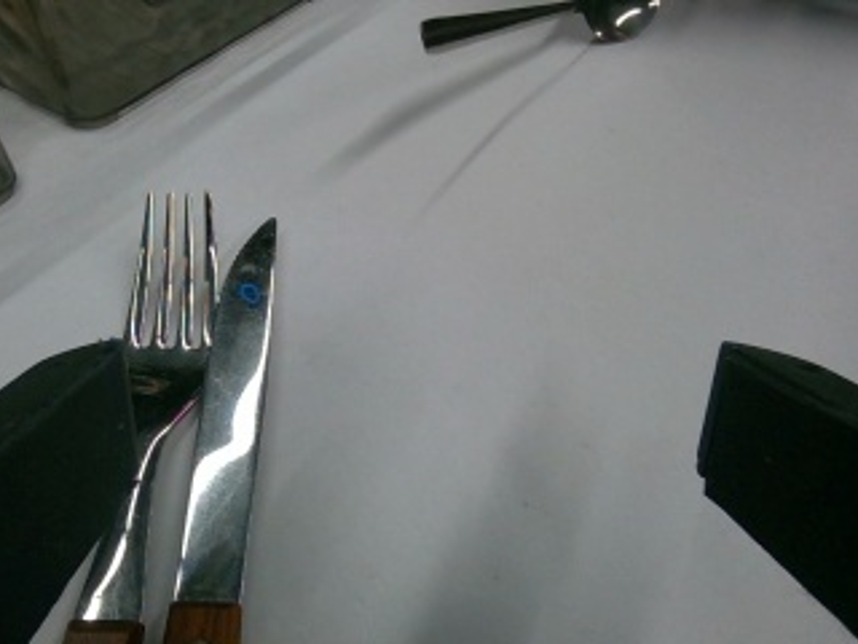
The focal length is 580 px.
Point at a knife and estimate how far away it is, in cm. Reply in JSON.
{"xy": [205, 613], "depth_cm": 10.8}
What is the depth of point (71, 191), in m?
0.184
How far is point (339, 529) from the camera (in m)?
0.127
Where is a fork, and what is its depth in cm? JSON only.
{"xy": [164, 342], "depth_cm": 15.1}
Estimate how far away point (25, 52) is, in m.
0.189
